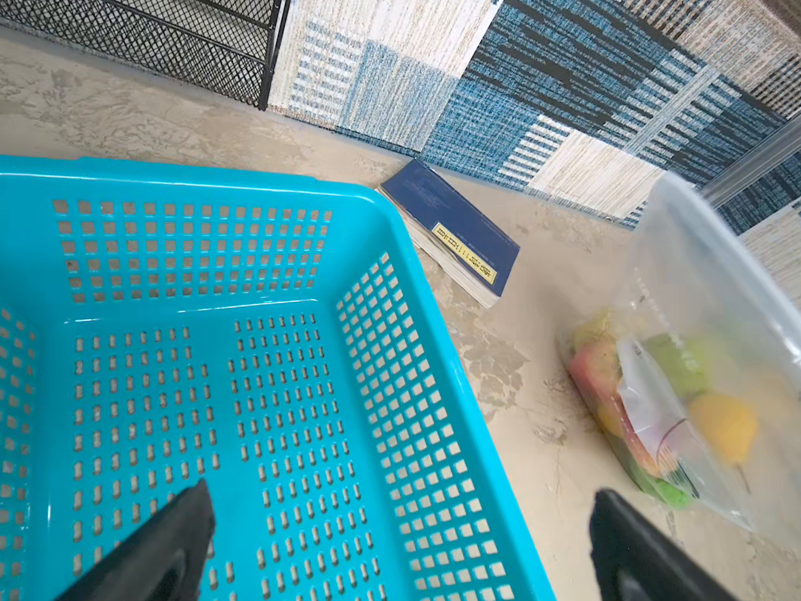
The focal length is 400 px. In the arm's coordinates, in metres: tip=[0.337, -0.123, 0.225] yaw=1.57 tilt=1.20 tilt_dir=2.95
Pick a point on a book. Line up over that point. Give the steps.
Book: at (471, 248)
Where the gripper would land: (247, 588)
Error right in the picture ≈ 0.190 m
Error up in the picture ≈ 0.322 m
Picture right, in the arm's axes = (cos(yaw), sin(yaw)) = (cos(1.57), sin(1.57)) = (0.001, 1.000)
Picture up, in the arm's axes = (-sin(yaw), cos(yaw)) = (-1.000, 0.001)
Move = error right × picture right + error up × picture up = 0.190 × (0.001, 1.000) + 0.322 × (-1.000, 0.001) = (-0.322, 0.190) m
Target = tip + move = (0.337, -0.123) + (-0.322, 0.190) = (0.015, 0.067) m
Length of the move = √((-0.322)² + 0.190²) = 0.374 m
Already lined up (within 0.02 m)? 0.374 ≥ 0.02, so no
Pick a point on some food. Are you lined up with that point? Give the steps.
Food: at (722, 432)
Where the gripper would land: (247, 588)
Error right in the picture ≈ 0.268 m
Error up in the picture ≈ 0.075 m
Picture right, in the arm's axes = (cos(yaw), sin(yaw)) = (cos(1.57), sin(1.57)) = (0.001, 1.000)
Picture up, in the arm's axes = (-sin(yaw), cos(yaw)) = (-1.000, 0.001)
Move = error right × picture right + error up × picture up = 0.268 × (0.001, 1.000) + 0.075 × (-1.000, 0.001) = (-0.075, 0.268) m
Target = tip + move = (0.337, -0.123) + (-0.075, 0.268) = (0.262, 0.145) m
Length of the move = √((-0.075)² + 0.268²) = 0.278 m
Lined up (within 0.02 m)? 0.278 ≥ 0.02, so no
